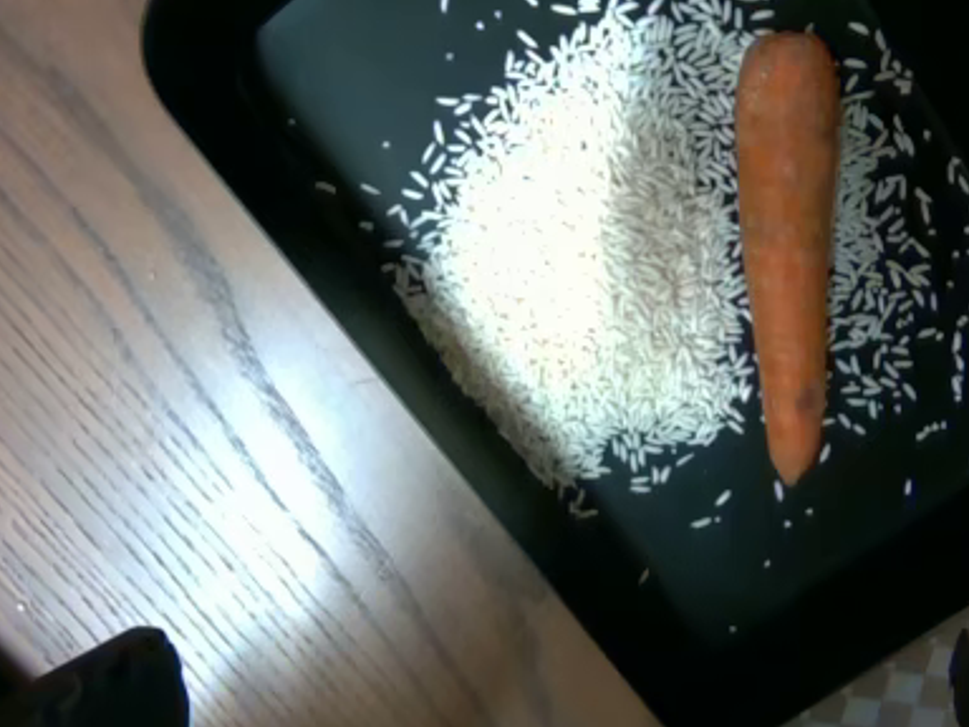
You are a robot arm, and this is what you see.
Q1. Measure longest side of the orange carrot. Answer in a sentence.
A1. Lengthwise, the orange carrot comes in at around 0.14 metres.

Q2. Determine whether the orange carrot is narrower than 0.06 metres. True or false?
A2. true

